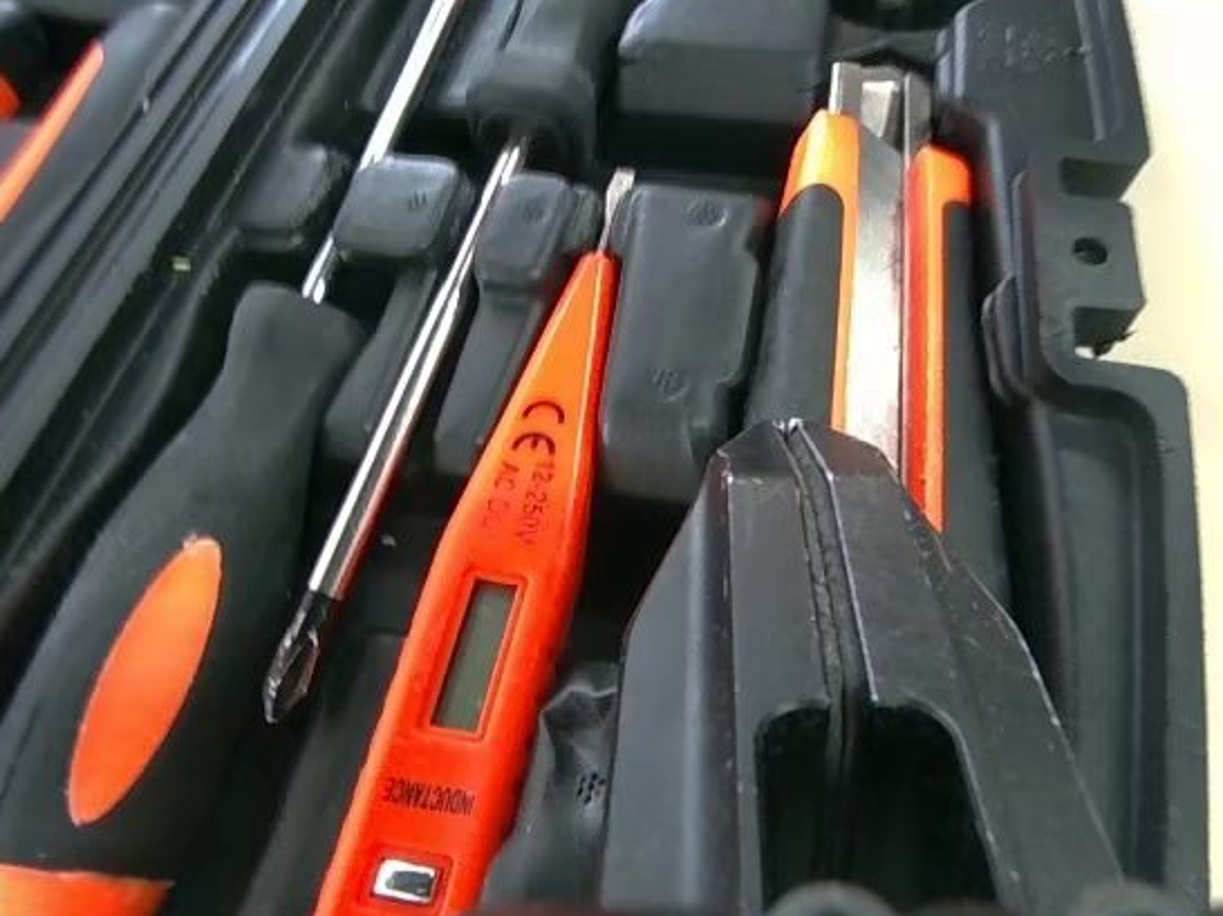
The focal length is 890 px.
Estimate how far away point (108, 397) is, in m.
0.12
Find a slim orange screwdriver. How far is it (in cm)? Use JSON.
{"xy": [440, 784], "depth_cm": 9.3}
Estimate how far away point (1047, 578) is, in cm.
10.2
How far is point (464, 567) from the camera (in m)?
0.10
